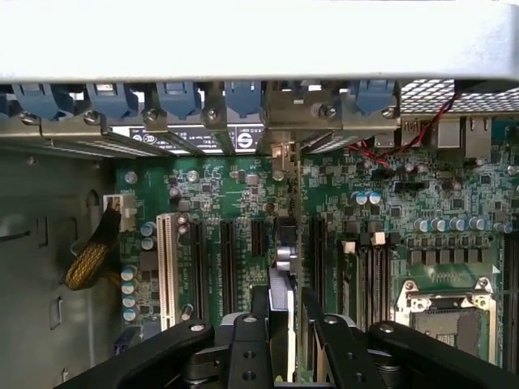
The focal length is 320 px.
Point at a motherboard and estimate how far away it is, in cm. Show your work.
Position in the image: (402, 243)
Opposite edges: (121, 254), (511, 242)
Apparent span = √((511 − 121)² + (254 − 242)²) = 390 px
Physical span ≈ 27.7 cm
Distance = focal length × physical span / apparent span = 320 × 27.7 / 390 = 22.7 cm
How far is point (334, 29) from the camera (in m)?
0.067
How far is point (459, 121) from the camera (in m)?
0.193
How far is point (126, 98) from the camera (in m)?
0.096
